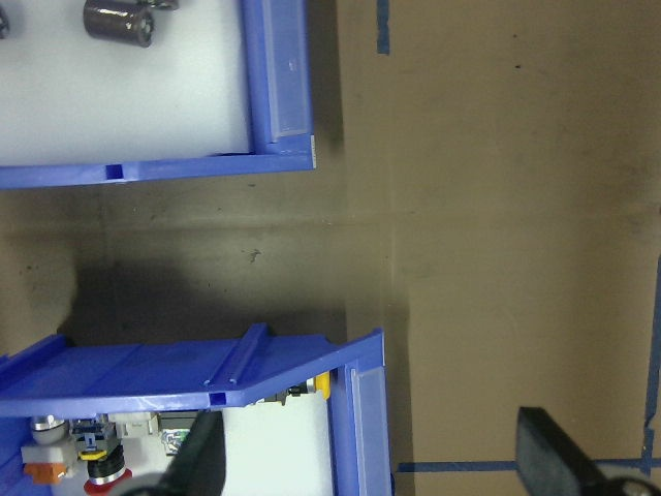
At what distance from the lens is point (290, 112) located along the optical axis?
33.9 cm

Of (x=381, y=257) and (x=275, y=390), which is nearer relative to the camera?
(x=275, y=390)

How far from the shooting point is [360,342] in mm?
363

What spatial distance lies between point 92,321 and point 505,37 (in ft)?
1.43

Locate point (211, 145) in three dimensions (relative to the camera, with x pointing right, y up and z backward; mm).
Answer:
(-103, 85, -400)

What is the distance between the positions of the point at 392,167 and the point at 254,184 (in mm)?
120

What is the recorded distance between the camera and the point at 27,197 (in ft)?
1.39

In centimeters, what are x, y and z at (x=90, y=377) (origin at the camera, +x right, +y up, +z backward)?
(-17.8, -9.5, -34.7)

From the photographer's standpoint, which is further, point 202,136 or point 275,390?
point 202,136

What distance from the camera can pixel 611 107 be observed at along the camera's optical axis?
39.0cm

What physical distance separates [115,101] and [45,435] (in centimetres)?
28.6

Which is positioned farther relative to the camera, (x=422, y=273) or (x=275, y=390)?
(x=422, y=273)

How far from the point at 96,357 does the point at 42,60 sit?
0.25 meters

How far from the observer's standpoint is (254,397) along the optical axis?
0.992ft

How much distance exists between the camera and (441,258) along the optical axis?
41.7 cm

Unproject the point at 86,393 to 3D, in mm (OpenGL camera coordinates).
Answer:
(-163, -96, -312)

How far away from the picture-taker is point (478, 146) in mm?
400

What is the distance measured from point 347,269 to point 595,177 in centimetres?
22.3

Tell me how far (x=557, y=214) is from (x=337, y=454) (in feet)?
0.92

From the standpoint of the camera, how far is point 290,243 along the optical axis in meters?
0.42

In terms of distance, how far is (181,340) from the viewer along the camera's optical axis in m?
0.44
